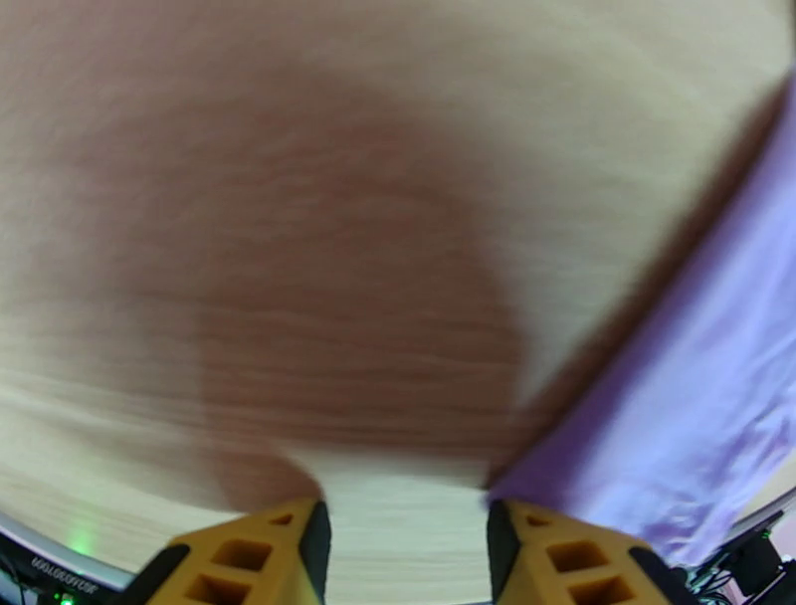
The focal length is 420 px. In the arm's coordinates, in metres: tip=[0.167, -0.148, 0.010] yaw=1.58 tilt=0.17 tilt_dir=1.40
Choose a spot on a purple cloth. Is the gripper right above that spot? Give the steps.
Purple cloth: pixel (681, 431)
Spot straight below the gripper: (409, 496)
Offset right in the image ≈ 0.083 m
Offset up in the image ≈ 0.006 m
Image right, in the arm's axes = (cos(yaw), sin(yaw)) = (cos(1.58), sin(1.58)) = (-0.009, 1.000)
Image up, in the arm's axes = (-sin(yaw), cos(yaw)) = (-1.000, -0.009)
Move = offset right · image right + offset up · image up = 0.083 · (-0.009, 1.000) + 0.006 · (-1.000, -0.009) = (-0.007, 0.083) m
Target = tip + move = (0.167, -0.148) + (-0.007, 0.083) = (0.160, -0.065) m
Distance to move = √((-0.007)² + 0.083²) = 0.083 m
Lined up (within 0.02 m)? 0.083 ≥ 0.02, so no
